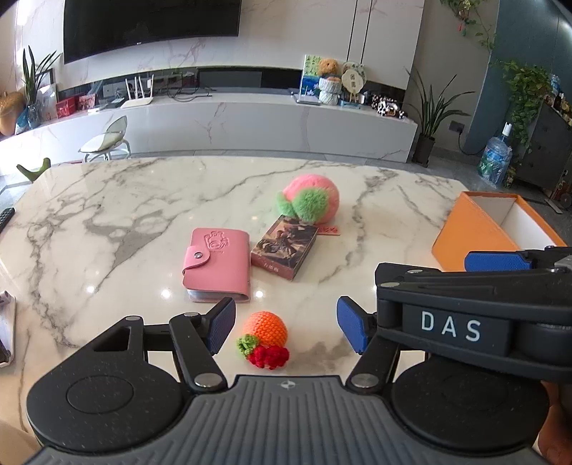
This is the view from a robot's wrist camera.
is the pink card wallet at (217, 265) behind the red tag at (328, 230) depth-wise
No

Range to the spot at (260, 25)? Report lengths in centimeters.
About 121.8 cm

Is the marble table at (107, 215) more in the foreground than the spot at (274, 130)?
Yes

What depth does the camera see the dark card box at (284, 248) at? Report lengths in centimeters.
About 32.4 cm

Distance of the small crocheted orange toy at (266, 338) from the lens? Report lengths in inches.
About 8.7 in

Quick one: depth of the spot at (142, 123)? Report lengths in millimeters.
About 1295 mm

